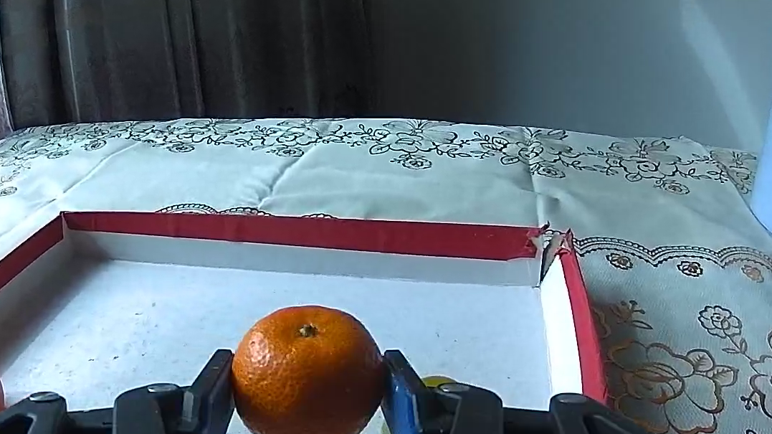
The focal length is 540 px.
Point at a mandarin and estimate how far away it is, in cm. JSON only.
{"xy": [306, 366], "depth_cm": 10.9}
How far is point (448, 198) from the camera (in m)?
0.399
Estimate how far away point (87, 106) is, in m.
0.782
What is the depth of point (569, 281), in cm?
23.8
